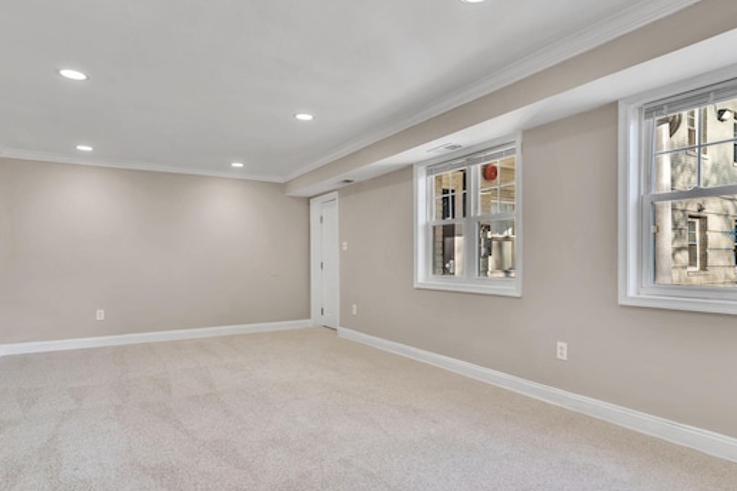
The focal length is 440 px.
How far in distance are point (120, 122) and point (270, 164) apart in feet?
6.81

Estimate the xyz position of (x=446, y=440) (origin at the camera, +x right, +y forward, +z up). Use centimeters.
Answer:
(46, 258, -117)

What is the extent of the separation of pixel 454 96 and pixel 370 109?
0.75m

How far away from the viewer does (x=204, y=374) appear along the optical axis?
13.4ft

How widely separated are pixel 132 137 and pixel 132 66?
6.19 ft

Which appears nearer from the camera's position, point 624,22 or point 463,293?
point 624,22

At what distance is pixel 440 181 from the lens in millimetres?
4677

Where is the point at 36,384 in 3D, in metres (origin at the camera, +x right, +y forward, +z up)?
(-2.89, 3.76, -1.22)

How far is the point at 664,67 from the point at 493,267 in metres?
2.05

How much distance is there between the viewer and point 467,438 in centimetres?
260

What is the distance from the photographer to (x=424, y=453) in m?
2.41

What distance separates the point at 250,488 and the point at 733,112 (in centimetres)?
329

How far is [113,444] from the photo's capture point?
8.27 ft

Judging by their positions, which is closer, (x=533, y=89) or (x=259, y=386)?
(x=533, y=89)

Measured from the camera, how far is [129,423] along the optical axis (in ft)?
9.38

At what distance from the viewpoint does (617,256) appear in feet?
9.47

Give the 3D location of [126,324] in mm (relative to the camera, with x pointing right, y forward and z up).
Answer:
(-3121, 5610, -1029)

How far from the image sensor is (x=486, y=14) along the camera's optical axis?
93.6 inches

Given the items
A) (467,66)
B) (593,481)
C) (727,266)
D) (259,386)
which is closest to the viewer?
(593,481)

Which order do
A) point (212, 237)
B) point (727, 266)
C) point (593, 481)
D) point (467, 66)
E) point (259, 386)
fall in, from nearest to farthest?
1. point (593, 481)
2. point (727, 266)
3. point (467, 66)
4. point (259, 386)
5. point (212, 237)

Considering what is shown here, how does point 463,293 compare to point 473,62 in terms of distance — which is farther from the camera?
point 463,293

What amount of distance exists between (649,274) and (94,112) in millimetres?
4469

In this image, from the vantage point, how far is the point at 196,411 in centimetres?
307
